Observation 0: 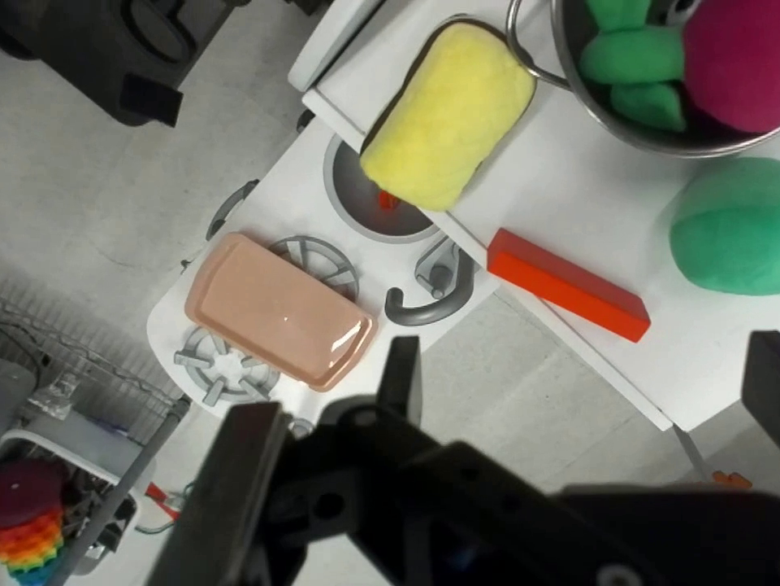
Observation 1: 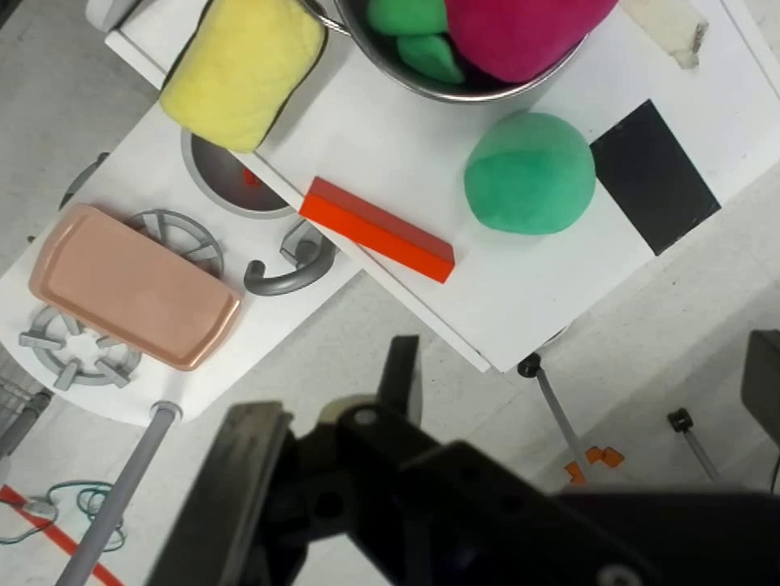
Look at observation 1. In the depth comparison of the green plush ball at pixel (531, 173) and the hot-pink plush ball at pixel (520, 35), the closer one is the hot-pink plush ball.
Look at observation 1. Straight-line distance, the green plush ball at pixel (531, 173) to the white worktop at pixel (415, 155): 8.1 centimetres.
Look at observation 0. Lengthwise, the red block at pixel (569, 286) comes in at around 9.4 centimetres.
